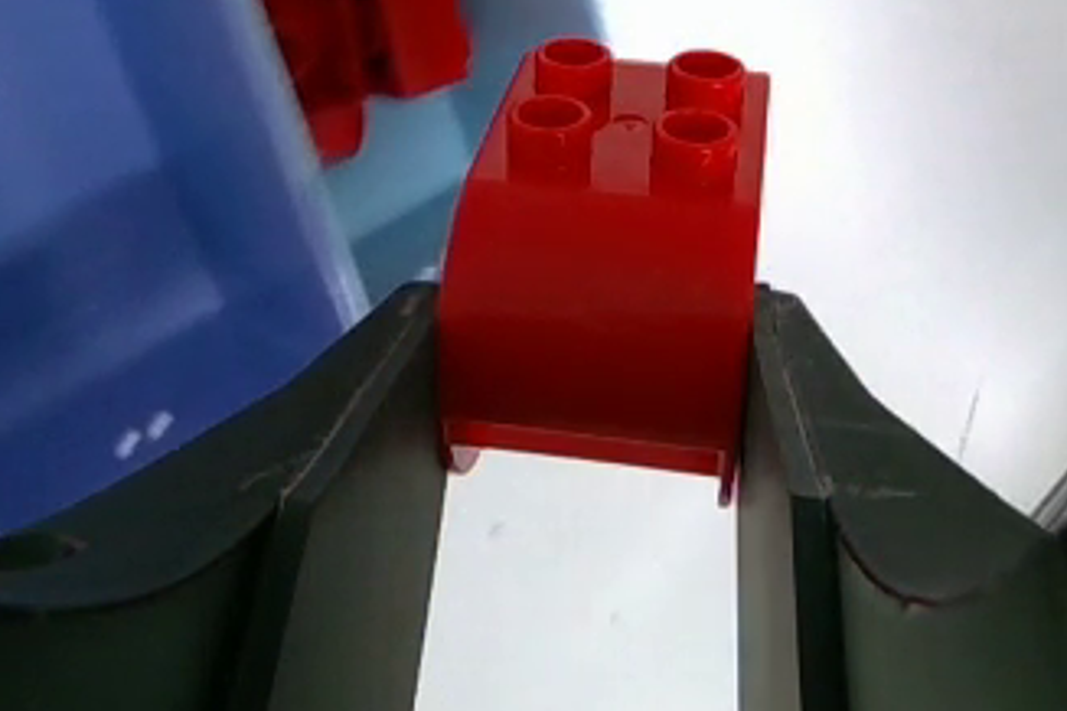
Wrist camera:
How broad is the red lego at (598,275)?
3.2 cm

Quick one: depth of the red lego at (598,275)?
13.1 cm

